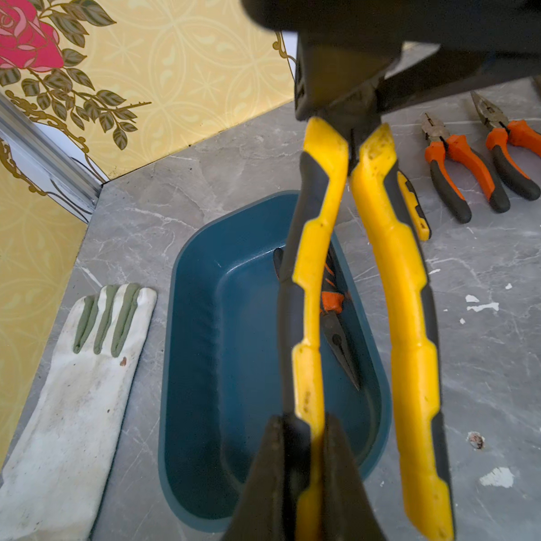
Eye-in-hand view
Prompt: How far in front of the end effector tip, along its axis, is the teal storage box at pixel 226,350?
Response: 0.175 m or so.

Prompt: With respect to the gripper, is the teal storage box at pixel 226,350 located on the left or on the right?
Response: From what I can see, left.

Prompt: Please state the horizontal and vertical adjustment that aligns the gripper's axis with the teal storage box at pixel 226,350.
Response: Shift 0.071 m left and 0.128 m down.

